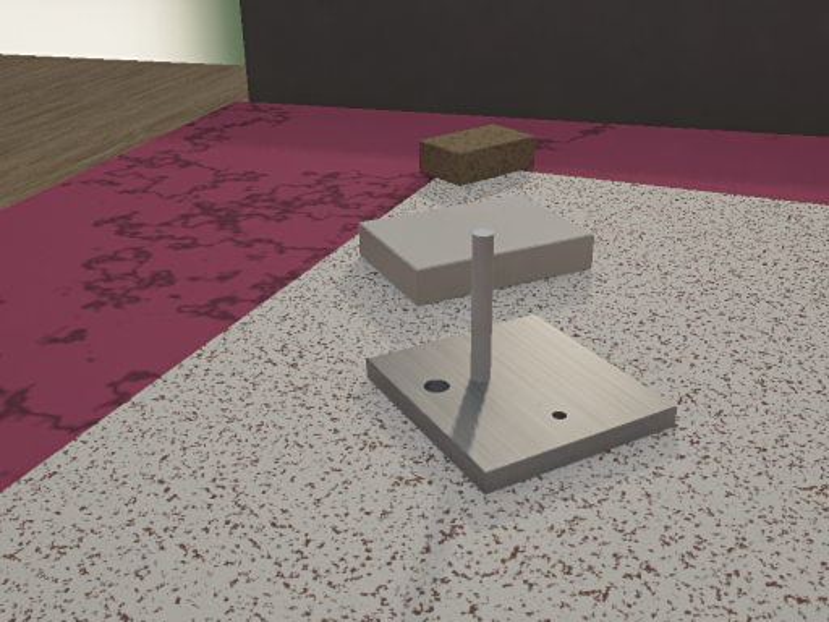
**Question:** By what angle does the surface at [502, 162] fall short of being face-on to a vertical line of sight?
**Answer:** 90 deg

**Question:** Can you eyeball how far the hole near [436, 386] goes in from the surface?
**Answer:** 5 mm

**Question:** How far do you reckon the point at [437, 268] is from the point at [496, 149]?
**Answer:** 207 mm

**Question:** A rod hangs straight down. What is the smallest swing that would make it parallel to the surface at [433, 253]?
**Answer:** 90 deg

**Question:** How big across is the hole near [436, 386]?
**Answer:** 10 mm

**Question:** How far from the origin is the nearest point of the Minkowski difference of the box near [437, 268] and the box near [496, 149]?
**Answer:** 83 mm

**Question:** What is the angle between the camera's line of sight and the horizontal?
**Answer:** 26 deg

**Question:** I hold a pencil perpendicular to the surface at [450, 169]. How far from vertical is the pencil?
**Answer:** 90 deg

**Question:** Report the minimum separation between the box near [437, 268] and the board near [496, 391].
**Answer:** 47 mm

